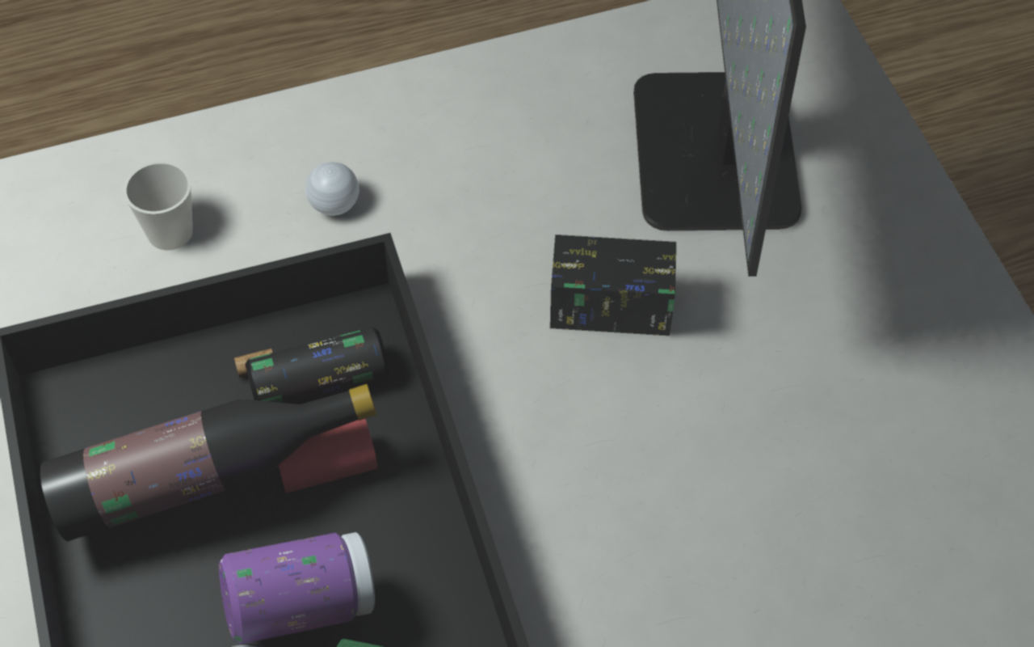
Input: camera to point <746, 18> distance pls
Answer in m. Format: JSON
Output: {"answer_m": 1.5}
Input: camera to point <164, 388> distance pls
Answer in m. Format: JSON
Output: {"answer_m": 1.7}
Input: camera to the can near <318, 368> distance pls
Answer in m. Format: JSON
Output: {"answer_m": 1.6}
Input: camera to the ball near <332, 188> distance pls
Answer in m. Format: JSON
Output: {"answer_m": 1.7}
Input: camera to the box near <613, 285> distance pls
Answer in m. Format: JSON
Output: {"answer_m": 1.6}
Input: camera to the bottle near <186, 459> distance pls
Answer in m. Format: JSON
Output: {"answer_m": 1.5}
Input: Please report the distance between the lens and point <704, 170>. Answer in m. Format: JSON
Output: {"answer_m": 1.8}
